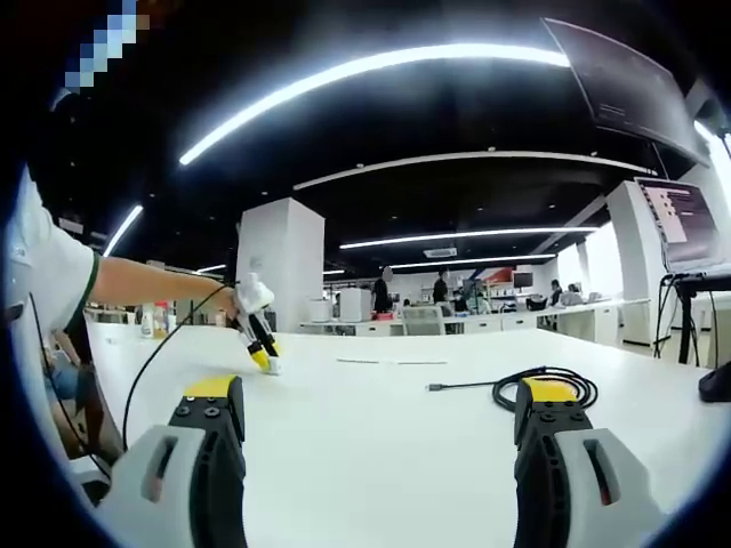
Relative to the camera, is point (338, 393) nearer than point (208, 204)? Answer in JSON. Answer: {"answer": true}
Is point (576, 183) nearer to the point the photo was taken from than point (399, 301)? Answer in JSON. Answer: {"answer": true}
How much further away from here is point (201, 191) than point (496, 129) (feet)? Answer in JSON. Answer: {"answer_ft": 2.2}
Looking at this photo, what's the depth of point (279, 464) (feet)? Answer in JSON. Answer: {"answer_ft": 0.5}
Roughly how far is point (399, 301) from point (496, 129) in the actual scene (feet)? Answer in JSON. Answer: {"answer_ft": 14.1}
How far off is point (201, 191) from point (279, 464) (feet)? Answer in JSON. Answer: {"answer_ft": 13.9}
What is the Euclidean distance between point (208, 204) and point (338, 393) (feet)? Answer in JSON. Answer: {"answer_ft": 14.5}
